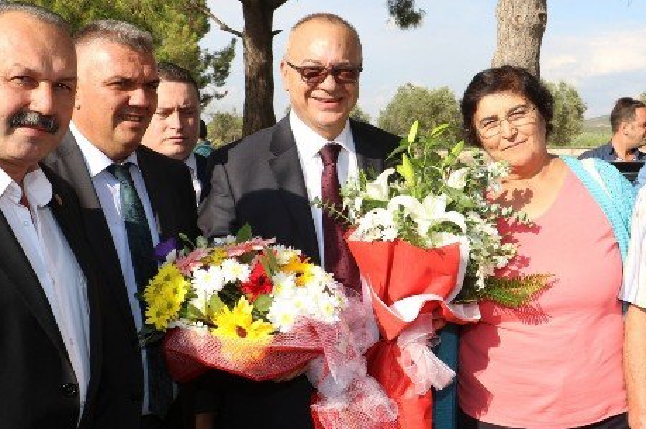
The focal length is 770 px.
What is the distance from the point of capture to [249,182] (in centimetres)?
294

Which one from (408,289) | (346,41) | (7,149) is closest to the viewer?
(7,149)

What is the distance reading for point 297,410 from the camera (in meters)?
2.76

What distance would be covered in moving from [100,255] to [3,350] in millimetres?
646

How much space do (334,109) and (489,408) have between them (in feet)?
4.15

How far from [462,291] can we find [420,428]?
492 millimetres

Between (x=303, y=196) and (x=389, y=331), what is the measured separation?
647 millimetres

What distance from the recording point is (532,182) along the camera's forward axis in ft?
9.75

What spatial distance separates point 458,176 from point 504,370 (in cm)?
75

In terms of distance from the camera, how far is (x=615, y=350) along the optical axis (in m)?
2.77

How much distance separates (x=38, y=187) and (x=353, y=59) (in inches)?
51.4

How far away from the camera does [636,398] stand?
2.61m

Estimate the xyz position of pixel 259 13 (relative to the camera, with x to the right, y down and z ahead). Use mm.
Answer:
(-860, -2742, 10428)

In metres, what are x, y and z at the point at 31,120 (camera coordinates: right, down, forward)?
(-0.77, -0.25, 2.07)

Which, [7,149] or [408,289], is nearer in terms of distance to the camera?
[7,149]

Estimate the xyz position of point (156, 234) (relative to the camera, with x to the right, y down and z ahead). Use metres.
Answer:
(-0.61, 0.07, 2.91)

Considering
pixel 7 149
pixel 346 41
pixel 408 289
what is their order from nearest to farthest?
pixel 7 149 < pixel 408 289 < pixel 346 41

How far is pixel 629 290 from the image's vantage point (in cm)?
262

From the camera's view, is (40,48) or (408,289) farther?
(408,289)

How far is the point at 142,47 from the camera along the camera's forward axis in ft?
9.63

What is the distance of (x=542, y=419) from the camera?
2741 mm

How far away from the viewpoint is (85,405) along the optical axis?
217 cm

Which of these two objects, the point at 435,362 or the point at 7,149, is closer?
the point at 7,149
